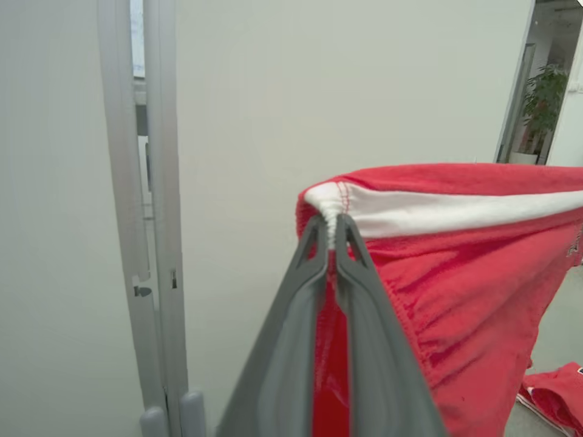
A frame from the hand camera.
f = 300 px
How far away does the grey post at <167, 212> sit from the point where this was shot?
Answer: 45.5 centimetres.
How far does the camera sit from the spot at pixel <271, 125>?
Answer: 48.9 centimetres.
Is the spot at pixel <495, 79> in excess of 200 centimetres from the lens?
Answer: No.
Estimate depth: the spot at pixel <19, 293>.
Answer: 39.6 centimetres.
